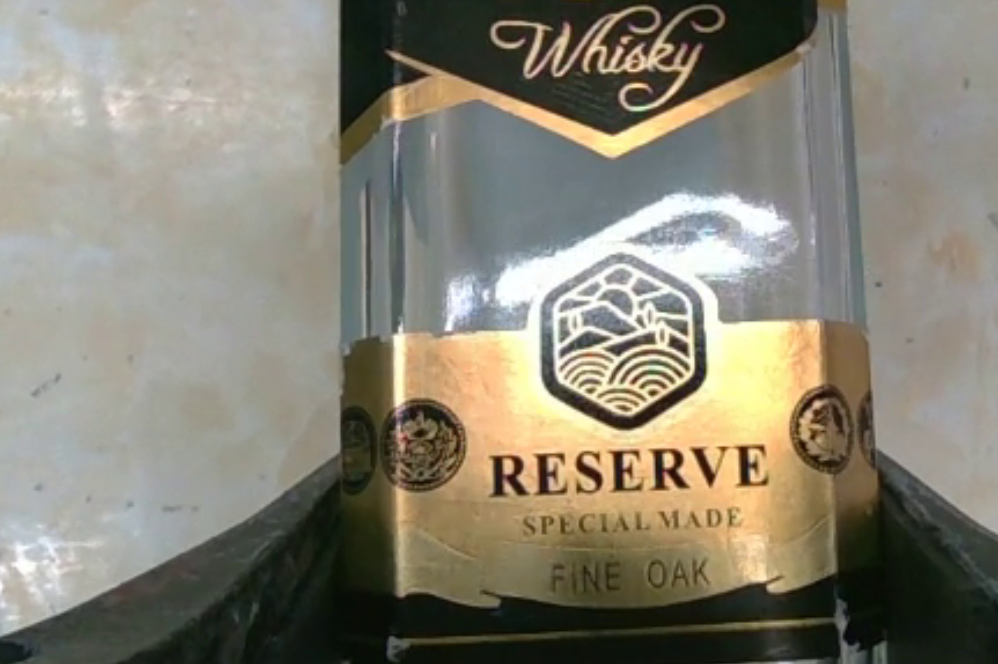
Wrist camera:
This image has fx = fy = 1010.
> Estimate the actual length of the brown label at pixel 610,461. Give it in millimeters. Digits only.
58
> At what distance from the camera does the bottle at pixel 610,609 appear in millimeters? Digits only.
106
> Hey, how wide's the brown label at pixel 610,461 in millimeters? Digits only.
40
